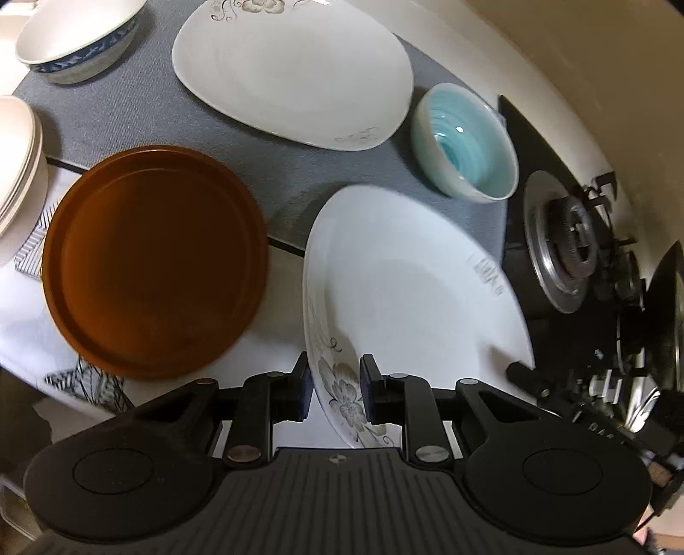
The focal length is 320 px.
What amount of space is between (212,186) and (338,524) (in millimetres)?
217

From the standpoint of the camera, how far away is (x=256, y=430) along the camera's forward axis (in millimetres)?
70

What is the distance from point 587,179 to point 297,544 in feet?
2.600

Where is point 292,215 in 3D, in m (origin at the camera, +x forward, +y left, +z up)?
(0.233, 0.036, 0.054)

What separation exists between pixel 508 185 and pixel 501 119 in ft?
0.572

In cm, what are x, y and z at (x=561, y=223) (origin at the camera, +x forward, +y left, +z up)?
(36.5, -30.9, 9.2)

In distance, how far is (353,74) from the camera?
0.278 metres

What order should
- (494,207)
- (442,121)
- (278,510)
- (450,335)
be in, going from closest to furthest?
(278,510) < (450,335) < (442,121) < (494,207)

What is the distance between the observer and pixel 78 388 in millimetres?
151

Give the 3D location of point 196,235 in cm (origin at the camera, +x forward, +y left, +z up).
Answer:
(20.0, 9.7, 3.6)

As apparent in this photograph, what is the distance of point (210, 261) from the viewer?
20.2 cm

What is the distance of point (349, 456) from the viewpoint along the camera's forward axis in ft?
0.201

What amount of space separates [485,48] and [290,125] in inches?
16.51

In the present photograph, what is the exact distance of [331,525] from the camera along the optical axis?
0.042m

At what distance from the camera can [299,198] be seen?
0.779 feet

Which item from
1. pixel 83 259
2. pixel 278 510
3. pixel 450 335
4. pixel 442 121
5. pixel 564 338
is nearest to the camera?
pixel 278 510

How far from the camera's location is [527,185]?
0.389 metres

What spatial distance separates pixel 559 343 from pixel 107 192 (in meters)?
0.550

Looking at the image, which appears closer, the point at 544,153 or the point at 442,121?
the point at 442,121

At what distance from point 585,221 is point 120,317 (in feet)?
1.949

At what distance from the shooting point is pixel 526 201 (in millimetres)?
380

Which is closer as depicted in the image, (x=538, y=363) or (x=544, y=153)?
(x=538, y=363)
